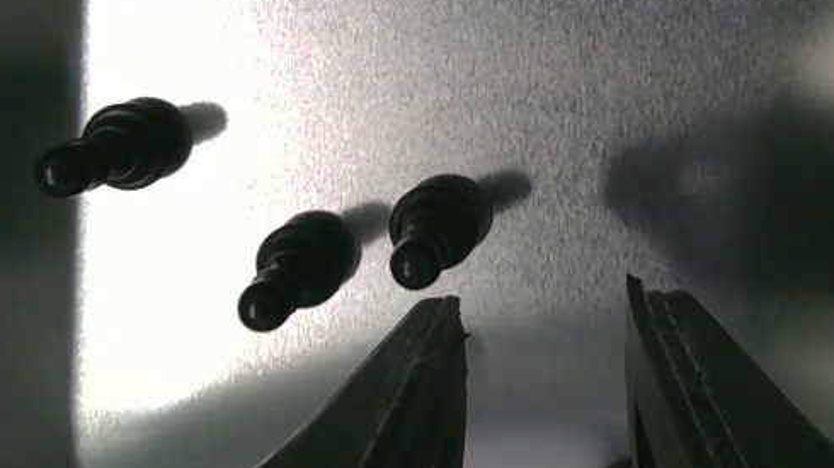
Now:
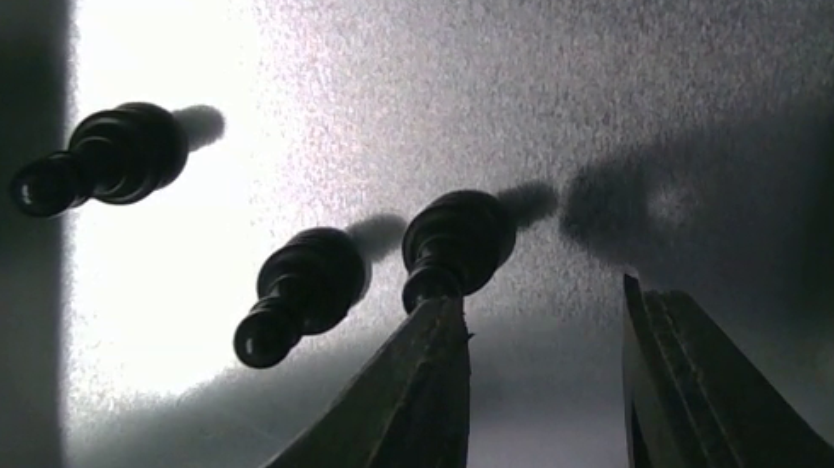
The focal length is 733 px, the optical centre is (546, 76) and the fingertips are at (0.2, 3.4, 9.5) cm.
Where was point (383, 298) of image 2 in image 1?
[372, 274]
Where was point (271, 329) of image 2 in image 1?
[272, 296]
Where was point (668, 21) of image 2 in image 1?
[627, 17]
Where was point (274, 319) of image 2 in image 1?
[275, 287]
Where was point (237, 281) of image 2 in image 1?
[237, 261]
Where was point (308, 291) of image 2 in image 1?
[304, 266]
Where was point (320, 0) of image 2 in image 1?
[314, 2]
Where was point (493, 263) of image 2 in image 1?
[473, 239]
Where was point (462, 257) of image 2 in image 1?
[444, 232]
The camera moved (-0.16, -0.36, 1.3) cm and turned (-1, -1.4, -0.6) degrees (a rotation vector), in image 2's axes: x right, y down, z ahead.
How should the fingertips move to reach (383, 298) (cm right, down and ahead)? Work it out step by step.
In image 1: (372, 274)
Lens distortion: small
With the camera's turn undone = (372, 274) rotated by (1, 1.4, 0.6) degrees = (390, 258)
Parallax in y = 258 - 298 = -40 px
Pixels from centre = 258 - 76 = 182 px
Depth = (focal length * move down - pixels from centre * move ahead) / parallax = (733 * (-0.36) - 182 * 1.3) / (-40) = (-263.88 - 236.6) / (-40) = -500.48 / (-40) = 12.5 cm
Right of the camera = (x - centre x) * depth / focal length = (383 - 546) * 12.5 / 733 = -2.8 cm
Down from the camera = (y - centre y) * depth / focal length = (298 - 76) * 12.5 / 733 = 3.8 cm
From the fingertips = (right, down, depth) - fingertips = (-2.8, 3.8, 12.5) - (0.2, 3.4, 9.5) = (-3.0, 0.4, 3.0) cm
Would closing now pinch that exact spot? no
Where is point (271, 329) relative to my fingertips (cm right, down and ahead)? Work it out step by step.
In image 1: (272, 296)
Lens distortion: small
With the camera's turn undone = (272, 296) rotated by (1, 1.4, 0.6) degrees = (291, 278)
Parallax in y = 278 - 329 = -51 px
Pixels from centre = 278 - 76 = 202 px
Depth = (focal length * move down - pixels from centre * move ahead) / parallax = (733 * (-0.36) - 202 * 1.3) / (-51) = (-263.88 - 262.6) / (-51) = -526.48 / (-51) = 10.3 cm
Right of the camera = (x - centre x) * depth / focal length = (271 - 546) * 10.3 / 733 = -3.9 cm
Down from the camera = (y - centre y) * depth / focal length = (329 - 76) * 10.3 / 733 = 3.6 cm
From the fingertips = (right, down, depth) - fingertips = (-3.9, 3.6, 10.3) - (0.2, 3.4, 9.5) = (-4.1, 0.2, 0.8) cm
Would closing now pinch that exact spot? maybe
